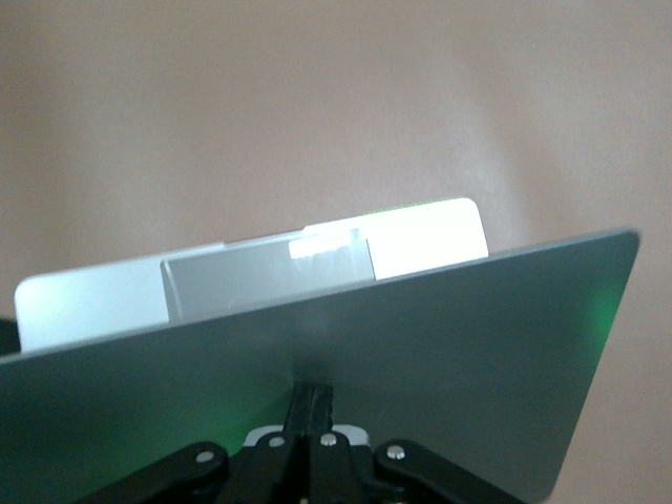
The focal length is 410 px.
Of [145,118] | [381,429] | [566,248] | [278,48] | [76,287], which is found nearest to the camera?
[566,248]

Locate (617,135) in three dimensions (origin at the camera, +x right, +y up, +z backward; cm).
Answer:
(22.3, 9.7, -32.3)

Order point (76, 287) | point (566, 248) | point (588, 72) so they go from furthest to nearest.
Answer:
point (588, 72), point (76, 287), point (566, 248)

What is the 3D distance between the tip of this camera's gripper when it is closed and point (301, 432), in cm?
3.9

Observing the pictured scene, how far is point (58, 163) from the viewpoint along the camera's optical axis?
263mm

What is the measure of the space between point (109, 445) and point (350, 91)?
0.26 m

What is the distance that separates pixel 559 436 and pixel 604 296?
3.33 inches

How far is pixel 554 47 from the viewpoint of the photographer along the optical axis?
32.7 cm

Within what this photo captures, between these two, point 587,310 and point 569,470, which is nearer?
point 587,310

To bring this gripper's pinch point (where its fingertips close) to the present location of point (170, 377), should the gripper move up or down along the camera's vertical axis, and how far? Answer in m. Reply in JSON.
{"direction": "up", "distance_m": 0.019}

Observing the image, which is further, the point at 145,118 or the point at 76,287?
the point at 145,118

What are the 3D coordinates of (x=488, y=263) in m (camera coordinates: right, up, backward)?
(0.052, -0.002, -0.141)

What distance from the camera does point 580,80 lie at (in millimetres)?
326

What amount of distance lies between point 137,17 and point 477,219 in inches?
11.03

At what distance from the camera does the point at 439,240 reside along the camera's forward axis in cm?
28.6

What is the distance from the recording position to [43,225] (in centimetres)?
25.6

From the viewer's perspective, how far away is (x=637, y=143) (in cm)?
32.5

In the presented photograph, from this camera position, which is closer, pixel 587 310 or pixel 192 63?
pixel 587 310

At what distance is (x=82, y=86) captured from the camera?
0.27 m

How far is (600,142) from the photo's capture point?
320 mm

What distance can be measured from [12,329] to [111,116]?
0.15 m

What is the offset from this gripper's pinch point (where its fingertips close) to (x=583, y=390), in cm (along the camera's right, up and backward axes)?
(12.1, 0.2, -1.8)

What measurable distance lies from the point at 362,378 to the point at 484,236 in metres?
0.18

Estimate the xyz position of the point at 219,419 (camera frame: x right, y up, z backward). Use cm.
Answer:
(-4.7, -6.4, -15.9)

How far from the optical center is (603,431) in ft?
0.94

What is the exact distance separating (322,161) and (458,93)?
0.12 meters

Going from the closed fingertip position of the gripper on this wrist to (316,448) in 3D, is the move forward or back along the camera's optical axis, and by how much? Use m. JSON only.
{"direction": "back", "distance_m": 0.052}
